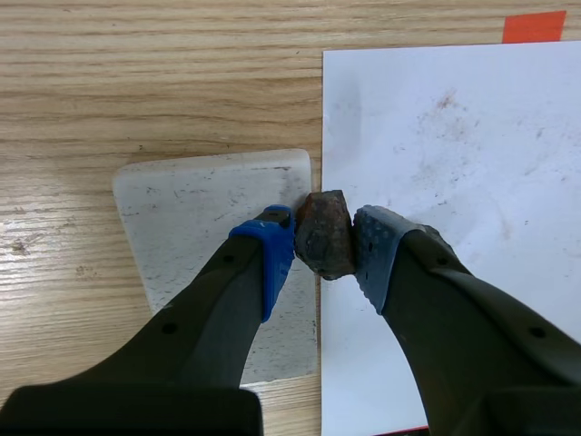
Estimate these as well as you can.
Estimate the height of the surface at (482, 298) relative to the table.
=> Approximately 6.2 cm
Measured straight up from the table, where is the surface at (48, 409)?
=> Approximately 8.5 cm
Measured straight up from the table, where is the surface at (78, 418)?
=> Approximately 8.7 cm
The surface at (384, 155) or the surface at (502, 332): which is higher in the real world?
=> The surface at (502, 332)
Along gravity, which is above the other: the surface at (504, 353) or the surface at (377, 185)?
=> The surface at (504, 353)
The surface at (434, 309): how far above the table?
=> Approximately 5.2 cm
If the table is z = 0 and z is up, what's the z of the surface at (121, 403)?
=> Approximately 8.5 cm
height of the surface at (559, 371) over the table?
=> Approximately 8.3 cm
